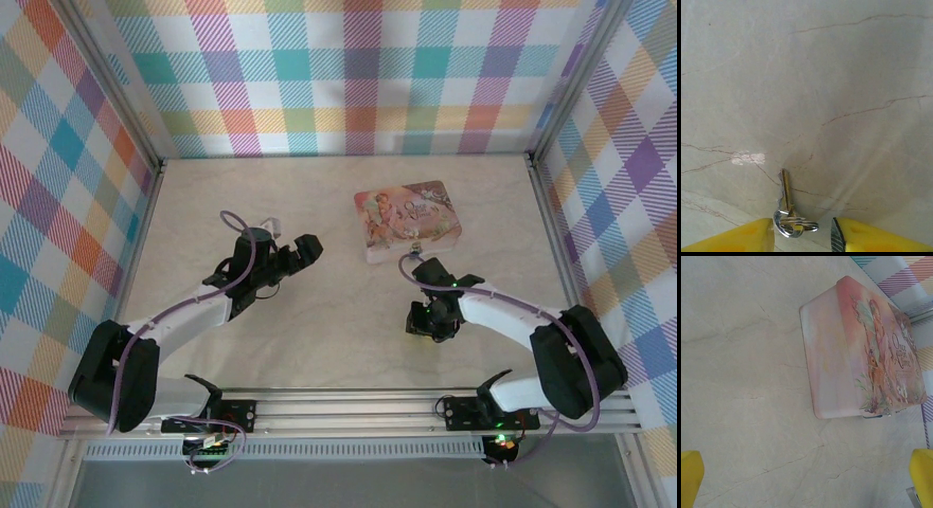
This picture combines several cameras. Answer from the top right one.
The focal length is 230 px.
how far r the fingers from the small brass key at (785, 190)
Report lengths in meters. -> 0.02 meters
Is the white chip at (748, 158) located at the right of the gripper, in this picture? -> no
